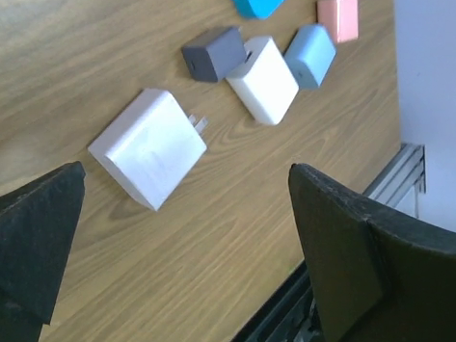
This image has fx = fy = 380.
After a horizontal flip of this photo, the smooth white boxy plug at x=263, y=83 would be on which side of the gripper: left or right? left
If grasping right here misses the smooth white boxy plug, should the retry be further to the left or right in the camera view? right
